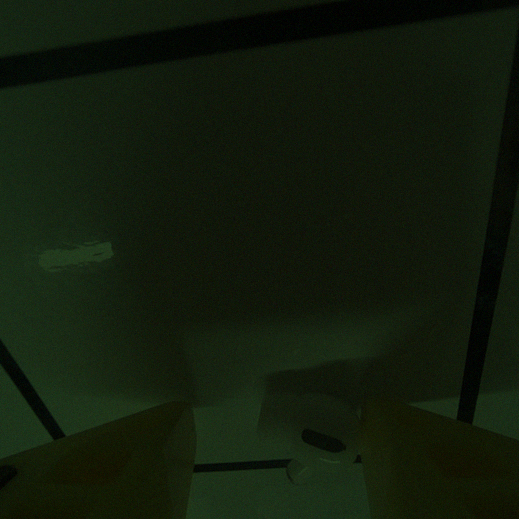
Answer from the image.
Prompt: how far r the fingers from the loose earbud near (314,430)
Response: 0.009 m.

